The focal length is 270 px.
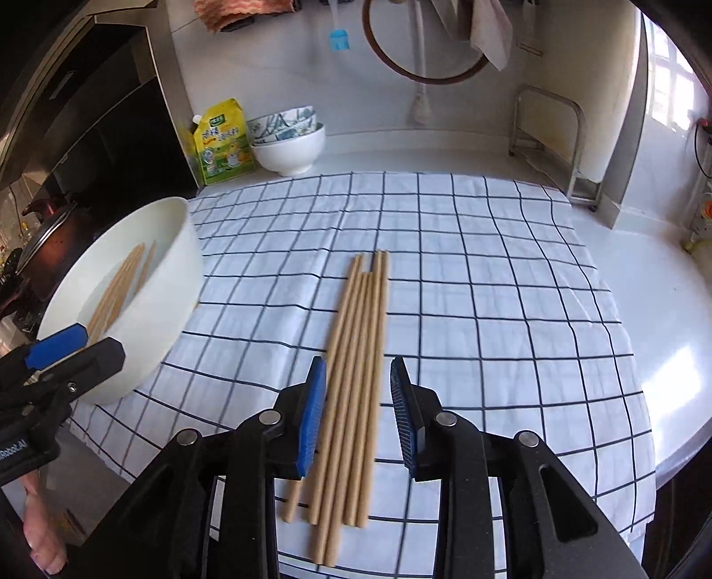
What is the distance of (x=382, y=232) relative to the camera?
0.296 meters

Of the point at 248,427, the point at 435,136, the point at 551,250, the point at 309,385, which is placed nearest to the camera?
the point at 248,427

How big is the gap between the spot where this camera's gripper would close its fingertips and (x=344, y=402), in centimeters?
5.7

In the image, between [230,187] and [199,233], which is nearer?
[199,233]

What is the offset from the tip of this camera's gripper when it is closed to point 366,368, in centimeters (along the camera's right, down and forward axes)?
(0.5, 0.9, 6.2)

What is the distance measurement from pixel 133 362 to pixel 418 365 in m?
0.237

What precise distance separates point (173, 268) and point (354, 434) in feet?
0.654

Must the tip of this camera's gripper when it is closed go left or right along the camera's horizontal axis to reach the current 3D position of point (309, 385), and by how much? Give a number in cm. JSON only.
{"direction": "left", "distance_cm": 1.9}

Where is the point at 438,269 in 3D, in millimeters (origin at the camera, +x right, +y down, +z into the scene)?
(77, -33, 250)

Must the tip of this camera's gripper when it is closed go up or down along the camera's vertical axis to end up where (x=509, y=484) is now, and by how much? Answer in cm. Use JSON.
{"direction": "down", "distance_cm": 1.6}

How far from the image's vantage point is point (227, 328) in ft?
0.765

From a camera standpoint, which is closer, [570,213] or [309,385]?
[309,385]

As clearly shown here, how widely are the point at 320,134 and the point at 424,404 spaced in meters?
0.443

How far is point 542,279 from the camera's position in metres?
0.225

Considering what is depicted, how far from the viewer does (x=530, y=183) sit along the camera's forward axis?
12.09 inches

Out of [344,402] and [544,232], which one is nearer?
[344,402]

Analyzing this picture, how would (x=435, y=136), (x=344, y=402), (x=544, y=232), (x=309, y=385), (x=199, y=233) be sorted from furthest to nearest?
(x=435, y=136) > (x=199, y=233) > (x=544, y=232) > (x=344, y=402) > (x=309, y=385)

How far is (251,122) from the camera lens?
0.341m

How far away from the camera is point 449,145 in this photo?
458 millimetres

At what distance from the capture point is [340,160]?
18.17 inches

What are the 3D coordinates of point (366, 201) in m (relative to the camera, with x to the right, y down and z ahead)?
(0.011, -0.133, 0.339)

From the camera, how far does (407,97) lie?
40.0 centimetres

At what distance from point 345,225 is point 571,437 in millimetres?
308

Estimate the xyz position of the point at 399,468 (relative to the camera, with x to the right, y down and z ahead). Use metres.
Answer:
(0.026, 0.102, 0.146)

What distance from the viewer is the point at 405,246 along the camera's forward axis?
0.276 meters

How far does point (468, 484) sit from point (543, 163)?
53.6 cm

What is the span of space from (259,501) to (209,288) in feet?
0.897
